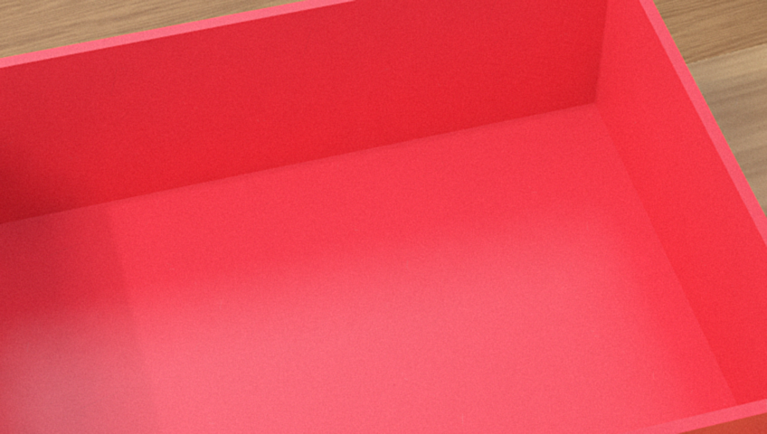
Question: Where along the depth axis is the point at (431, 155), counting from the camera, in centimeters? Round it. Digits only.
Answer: 72

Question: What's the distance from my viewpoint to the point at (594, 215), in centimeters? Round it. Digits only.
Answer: 70

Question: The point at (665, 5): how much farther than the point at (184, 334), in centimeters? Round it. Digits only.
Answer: 128

